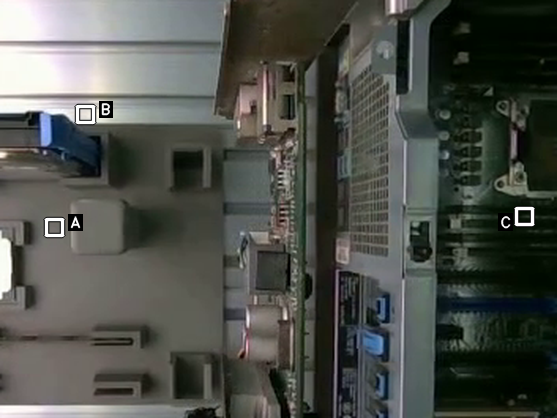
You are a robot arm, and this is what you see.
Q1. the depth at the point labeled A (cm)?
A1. Roughly 44.8 cm

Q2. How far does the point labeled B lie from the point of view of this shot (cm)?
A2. Roughly 46.0 cm

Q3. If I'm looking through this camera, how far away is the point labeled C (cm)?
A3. Roughly 47.1 cm

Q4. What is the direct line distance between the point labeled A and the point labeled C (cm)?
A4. Roughly 34.6 cm

